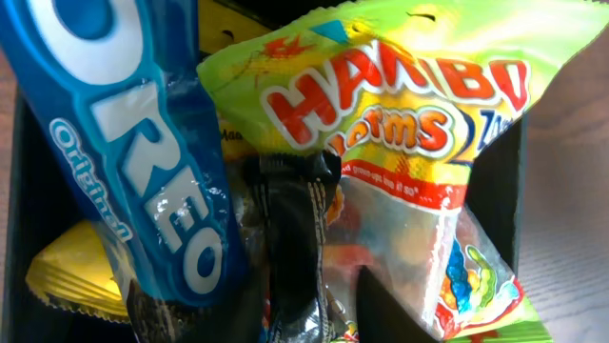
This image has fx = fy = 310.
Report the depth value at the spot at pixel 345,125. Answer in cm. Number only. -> 10.0
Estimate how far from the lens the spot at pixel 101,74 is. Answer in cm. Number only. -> 6.4
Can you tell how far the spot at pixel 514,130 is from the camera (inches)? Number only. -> 5.8
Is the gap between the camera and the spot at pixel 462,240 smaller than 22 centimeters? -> yes
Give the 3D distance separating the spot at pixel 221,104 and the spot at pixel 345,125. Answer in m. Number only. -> 0.039
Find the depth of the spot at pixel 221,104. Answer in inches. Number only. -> 3.6
